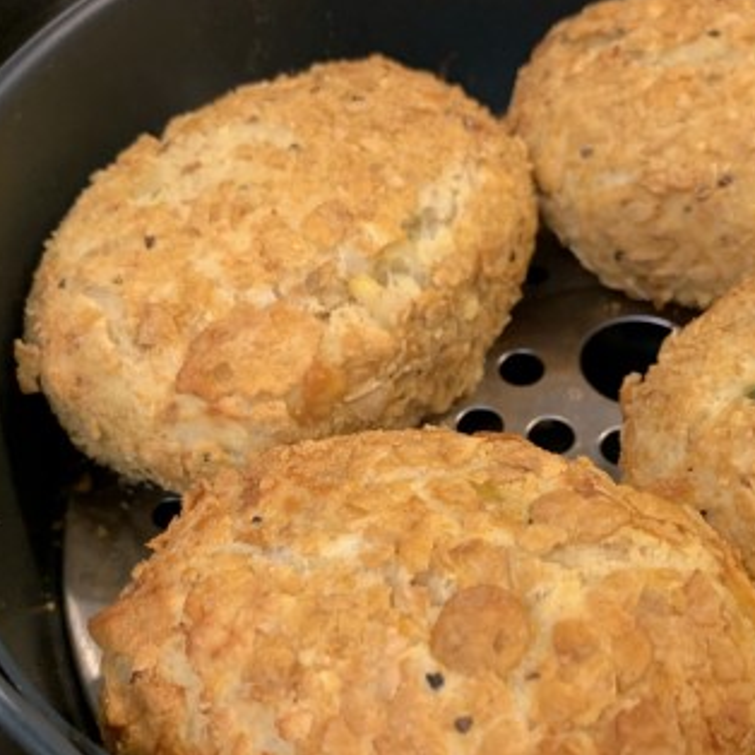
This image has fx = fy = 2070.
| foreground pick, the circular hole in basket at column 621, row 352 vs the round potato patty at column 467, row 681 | round potato patty |
